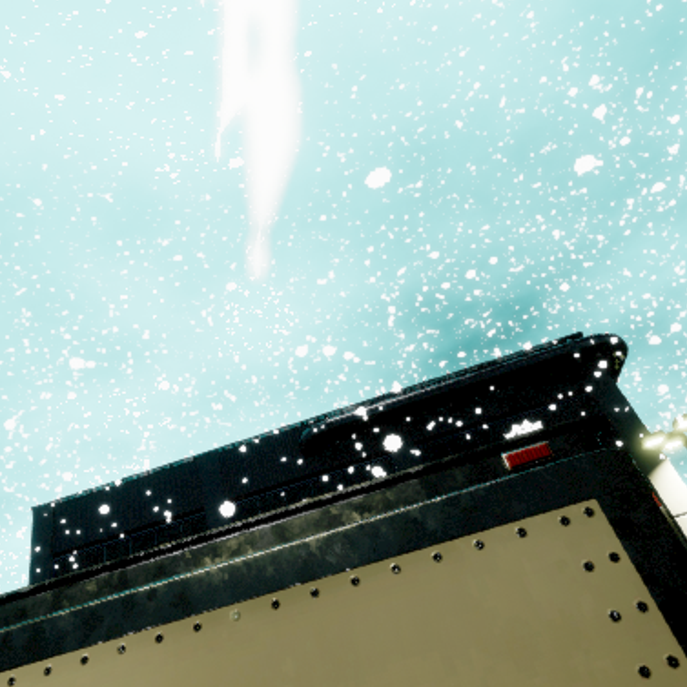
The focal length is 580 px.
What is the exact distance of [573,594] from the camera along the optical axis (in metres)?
1.64

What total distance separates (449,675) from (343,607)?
304 mm

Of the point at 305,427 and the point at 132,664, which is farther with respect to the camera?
the point at 305,427

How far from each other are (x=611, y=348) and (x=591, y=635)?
962 inches

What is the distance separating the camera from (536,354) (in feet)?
79.5

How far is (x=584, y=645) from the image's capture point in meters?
1.58

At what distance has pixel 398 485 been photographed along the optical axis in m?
1.89

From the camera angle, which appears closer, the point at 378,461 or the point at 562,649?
the point at 562,649

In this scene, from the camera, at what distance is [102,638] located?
1714 mm

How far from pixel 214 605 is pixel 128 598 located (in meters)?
0.28

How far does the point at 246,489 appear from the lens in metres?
24.4

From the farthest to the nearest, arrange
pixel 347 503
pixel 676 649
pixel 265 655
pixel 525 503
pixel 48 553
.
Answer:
1. pixel 48 553
2. pixel 347 503
3. pixel 525 503
4. pixel 265 655
5. pixel 676 649

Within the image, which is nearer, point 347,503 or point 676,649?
point 676,649

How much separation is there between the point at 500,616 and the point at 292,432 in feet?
79.3

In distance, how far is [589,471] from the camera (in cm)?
178

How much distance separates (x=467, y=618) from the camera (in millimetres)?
1637

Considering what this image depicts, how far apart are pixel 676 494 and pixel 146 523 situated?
19782 mm

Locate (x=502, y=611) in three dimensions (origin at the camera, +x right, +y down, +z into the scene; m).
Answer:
(0.40, 0.70, 1.64)

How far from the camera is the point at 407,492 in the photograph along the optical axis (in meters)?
1.87

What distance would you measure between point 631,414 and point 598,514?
2402 cm

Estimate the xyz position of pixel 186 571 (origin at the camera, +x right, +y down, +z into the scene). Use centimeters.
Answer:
(-51, 73, 184)

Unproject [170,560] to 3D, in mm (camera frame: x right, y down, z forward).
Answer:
(-568, 707, 1861)

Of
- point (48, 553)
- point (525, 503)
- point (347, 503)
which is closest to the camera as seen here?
point (525, 503)
